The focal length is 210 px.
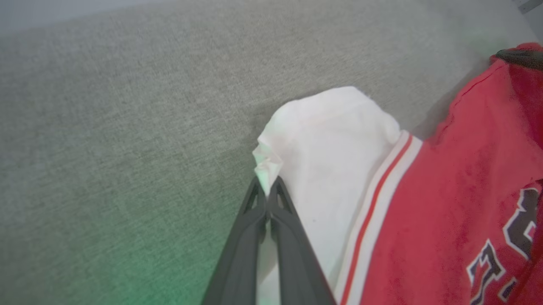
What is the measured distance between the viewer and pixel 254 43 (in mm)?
167

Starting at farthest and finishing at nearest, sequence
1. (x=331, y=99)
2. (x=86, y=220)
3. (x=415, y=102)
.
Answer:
(x=415, y=102), (x=331, y=99), (x=86, y=220)

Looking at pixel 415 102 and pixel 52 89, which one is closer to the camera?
pixel 52 89

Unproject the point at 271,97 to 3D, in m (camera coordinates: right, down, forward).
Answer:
(0.002, -0.035, 0.157)

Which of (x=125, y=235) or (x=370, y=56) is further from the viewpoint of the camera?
(x=370, y=56)

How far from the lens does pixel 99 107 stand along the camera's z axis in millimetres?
123

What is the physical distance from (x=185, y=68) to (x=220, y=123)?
48 mm

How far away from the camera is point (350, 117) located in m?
0.143

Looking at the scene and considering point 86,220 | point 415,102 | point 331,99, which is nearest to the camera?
point 86,220

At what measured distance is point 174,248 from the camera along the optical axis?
10.8cm

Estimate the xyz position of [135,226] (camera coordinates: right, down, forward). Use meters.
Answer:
(-0.070, 0.044, 0.107)

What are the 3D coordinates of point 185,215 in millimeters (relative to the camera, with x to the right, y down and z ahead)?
(-47, 40, 114)

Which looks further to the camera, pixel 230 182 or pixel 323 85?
pixel 323 85

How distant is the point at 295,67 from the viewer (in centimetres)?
17.3

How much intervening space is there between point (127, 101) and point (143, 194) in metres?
0.060

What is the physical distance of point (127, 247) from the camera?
103 millimetres

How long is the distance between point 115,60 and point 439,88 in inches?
11.76

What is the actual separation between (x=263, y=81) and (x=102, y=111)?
0.107 meters

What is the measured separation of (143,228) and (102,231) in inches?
0.78

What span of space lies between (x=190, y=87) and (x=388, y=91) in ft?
0.580

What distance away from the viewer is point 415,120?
0.192 m

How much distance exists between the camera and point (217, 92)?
0.146m

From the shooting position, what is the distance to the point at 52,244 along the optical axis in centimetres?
9.5
